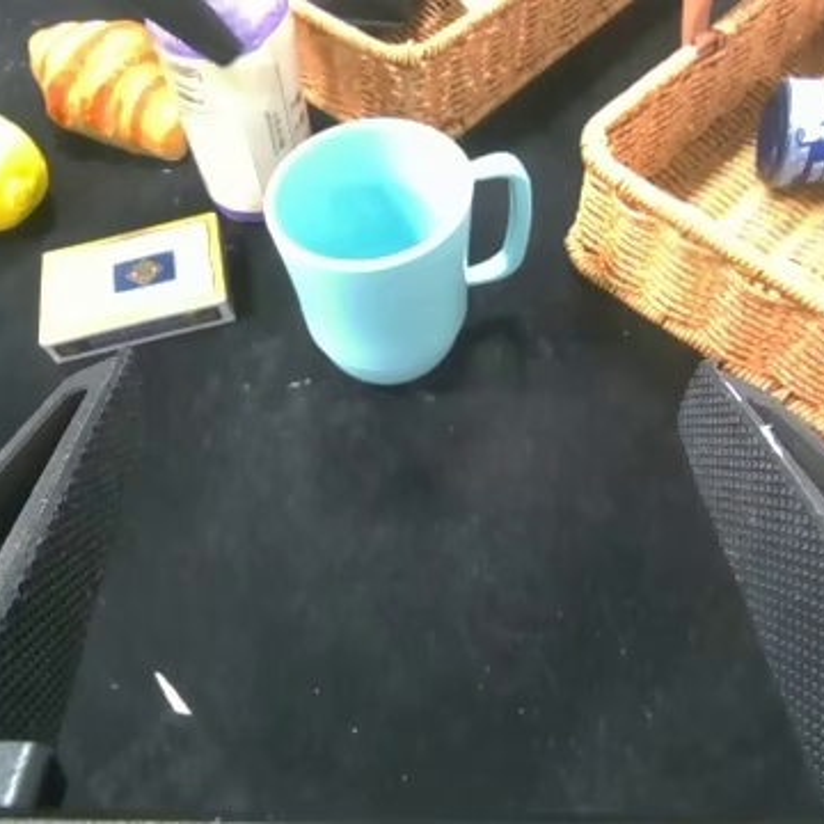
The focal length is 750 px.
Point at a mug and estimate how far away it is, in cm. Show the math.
Pixel: (374, 218)
Opposite edges: (292, 154), (468, 296)
Size in pixels = √((468 − 292)² + (296 − 154)²) = 226 px
Actual size ≈ 9.4 cm
Depth = focal length × actual size / size in pixels = 750 × 9.4 / 226 = 31.2 cm
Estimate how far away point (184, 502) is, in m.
0.337
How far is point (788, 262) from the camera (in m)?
0.353
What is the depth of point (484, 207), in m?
0.400
